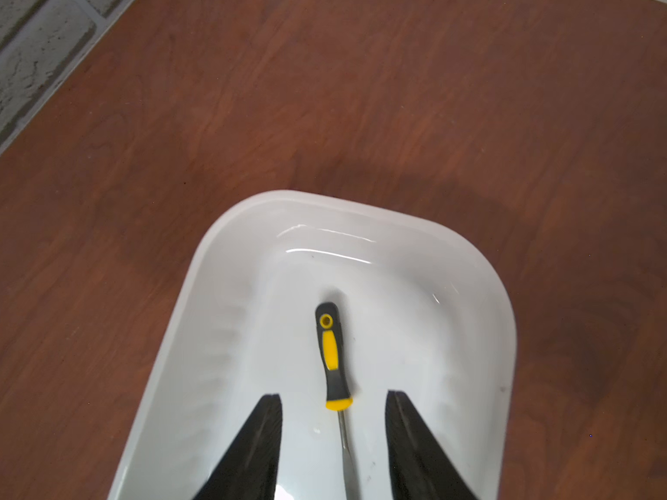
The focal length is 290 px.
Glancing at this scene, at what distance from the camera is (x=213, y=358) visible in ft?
0.646

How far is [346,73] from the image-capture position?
0.820ft

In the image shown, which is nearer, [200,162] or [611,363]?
[611,363]

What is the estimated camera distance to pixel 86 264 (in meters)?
0.248

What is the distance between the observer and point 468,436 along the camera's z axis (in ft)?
0.524

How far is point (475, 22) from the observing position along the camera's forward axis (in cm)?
24.2

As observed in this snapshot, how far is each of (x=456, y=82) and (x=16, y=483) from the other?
1.432ft

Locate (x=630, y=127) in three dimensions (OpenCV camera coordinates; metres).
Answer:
(0.216, -0.083, 0.206)

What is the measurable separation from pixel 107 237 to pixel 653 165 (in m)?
0.420

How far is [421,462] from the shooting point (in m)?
0.065

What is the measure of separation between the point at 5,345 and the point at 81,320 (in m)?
0.069

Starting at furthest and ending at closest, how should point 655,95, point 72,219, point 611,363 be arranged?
point 72,219 → point 655,95 → point 611,363

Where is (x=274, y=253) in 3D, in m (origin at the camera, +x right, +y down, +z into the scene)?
(-0.043, 0.002, 0.215)

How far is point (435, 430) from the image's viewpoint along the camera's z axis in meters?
0.175

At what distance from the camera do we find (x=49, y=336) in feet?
0.784

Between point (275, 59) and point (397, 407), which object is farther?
point (275, 59)

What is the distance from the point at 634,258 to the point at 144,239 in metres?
0.359

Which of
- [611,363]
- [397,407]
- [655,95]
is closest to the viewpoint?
[397,407]

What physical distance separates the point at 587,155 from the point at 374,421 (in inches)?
9.02

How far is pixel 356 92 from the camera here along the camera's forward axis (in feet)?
0.802

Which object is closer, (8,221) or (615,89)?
(615,89)

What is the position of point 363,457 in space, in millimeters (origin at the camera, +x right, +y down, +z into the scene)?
(19, 118, 179)

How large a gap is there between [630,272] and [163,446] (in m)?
0.318
